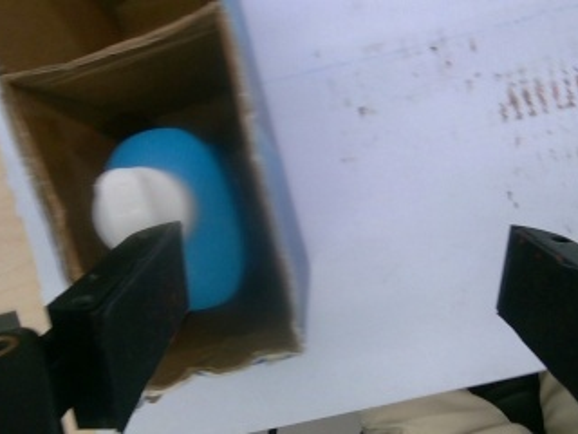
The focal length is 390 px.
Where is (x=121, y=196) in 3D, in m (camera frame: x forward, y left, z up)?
(0.132, 0.055, 0.007)

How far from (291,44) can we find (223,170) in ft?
0.611

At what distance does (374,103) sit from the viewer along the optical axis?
1.041 ft

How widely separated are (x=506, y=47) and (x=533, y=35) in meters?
0.024

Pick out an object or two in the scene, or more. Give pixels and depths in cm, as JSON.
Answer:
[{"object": "blue bottle", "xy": [195, 217], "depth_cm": 15.8}, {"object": "white cap", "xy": [138, 207], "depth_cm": 13.1}]

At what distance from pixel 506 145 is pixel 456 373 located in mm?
198

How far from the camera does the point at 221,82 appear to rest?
0.279 metres

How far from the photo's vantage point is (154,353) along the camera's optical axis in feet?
0.272

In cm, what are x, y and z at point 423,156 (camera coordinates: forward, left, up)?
(31.9, -11.1, 5.0)

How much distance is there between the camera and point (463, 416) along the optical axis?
48.8 cm

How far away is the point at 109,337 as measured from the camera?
0.067 metres

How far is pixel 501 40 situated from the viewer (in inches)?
12.24

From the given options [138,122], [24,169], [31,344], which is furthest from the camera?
[24,169]

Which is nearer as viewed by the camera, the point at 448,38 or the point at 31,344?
the point at 31,344

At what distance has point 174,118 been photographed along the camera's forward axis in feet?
1.051

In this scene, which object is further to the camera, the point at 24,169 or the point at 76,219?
the point at 24,169

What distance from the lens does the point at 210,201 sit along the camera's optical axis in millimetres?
165

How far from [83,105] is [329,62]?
7.34 inches
